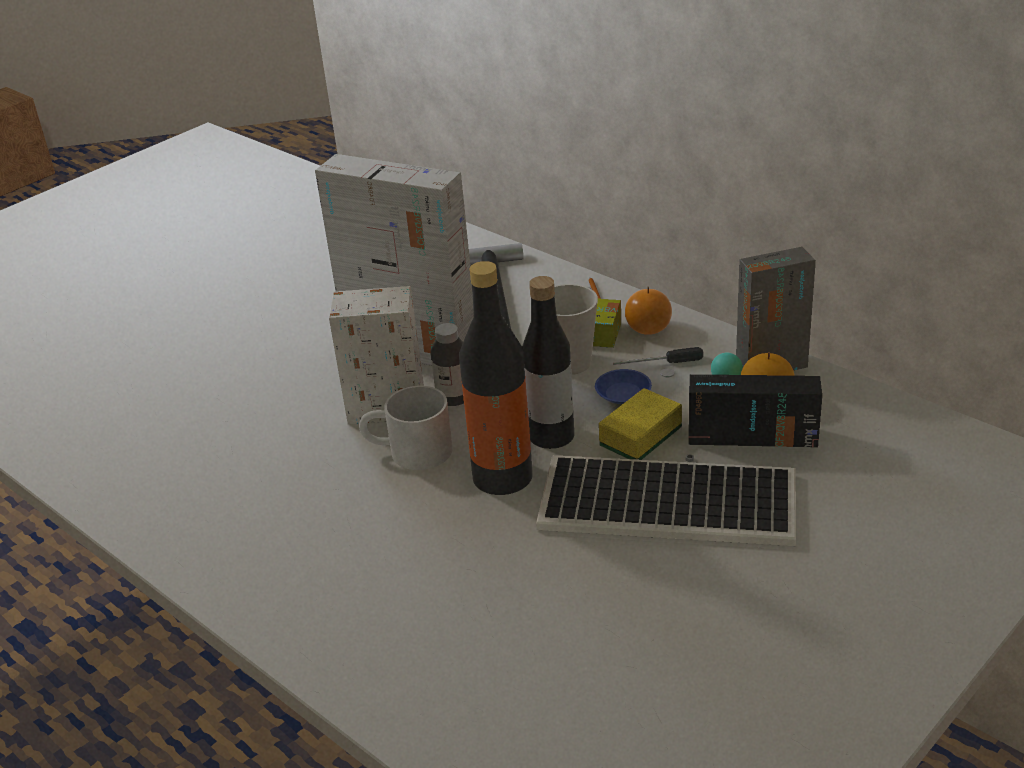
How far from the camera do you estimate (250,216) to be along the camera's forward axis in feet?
7.429

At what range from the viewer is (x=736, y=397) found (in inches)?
63.05

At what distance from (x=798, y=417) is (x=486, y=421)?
0.393 m

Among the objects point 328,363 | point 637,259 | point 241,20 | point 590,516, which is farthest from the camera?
point 241,20

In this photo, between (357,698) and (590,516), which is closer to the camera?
(357,698)

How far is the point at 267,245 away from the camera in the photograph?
7.128 ft

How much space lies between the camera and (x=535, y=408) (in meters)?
1.637

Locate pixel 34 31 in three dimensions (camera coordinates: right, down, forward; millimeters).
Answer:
(-1697, -1252, 4601)

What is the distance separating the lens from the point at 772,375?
162.4 cm

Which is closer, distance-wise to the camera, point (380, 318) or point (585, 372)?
point (380, 318)

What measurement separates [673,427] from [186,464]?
0.636 meters

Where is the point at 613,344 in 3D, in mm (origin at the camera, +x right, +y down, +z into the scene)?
(144, -56, 1843)

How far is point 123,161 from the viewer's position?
2493 millimetres

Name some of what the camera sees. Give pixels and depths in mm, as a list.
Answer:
- box [776, 306]: 1702 mm

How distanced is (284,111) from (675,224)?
2.920 meters

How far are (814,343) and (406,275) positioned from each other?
2.625ft

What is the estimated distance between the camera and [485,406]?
1.522 metres

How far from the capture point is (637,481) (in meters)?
1.575
